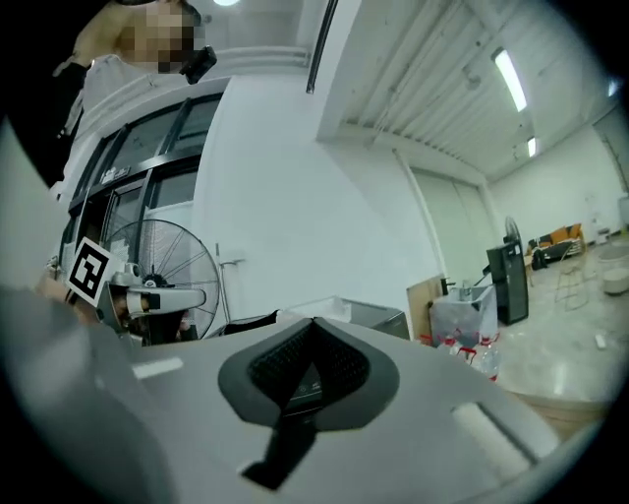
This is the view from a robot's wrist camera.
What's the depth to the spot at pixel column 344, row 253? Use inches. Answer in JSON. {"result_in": 45.7}
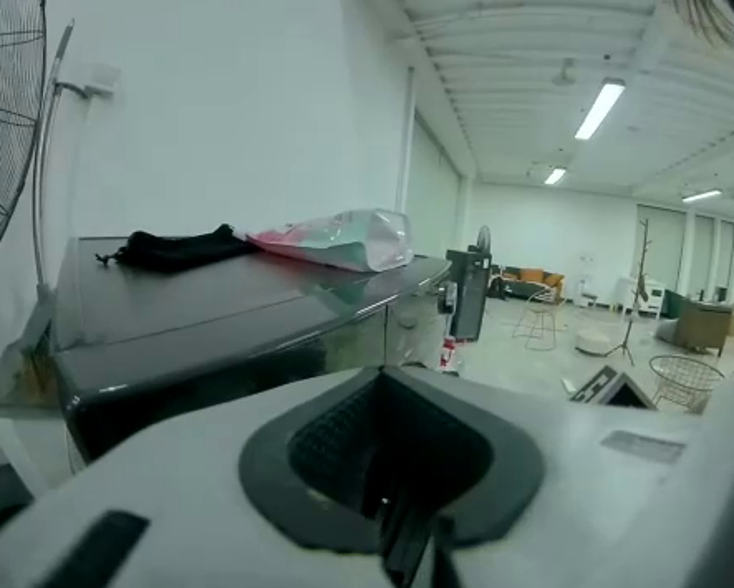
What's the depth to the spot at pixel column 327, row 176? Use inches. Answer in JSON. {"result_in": 46.3}
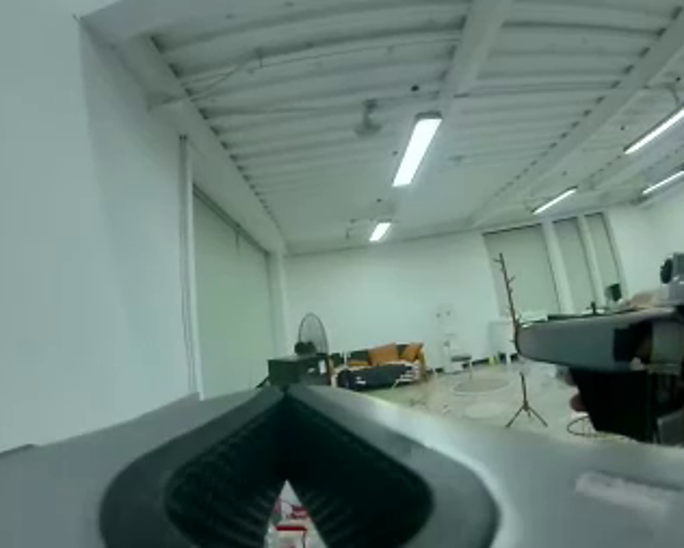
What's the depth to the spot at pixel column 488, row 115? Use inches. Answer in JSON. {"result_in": 109.7}
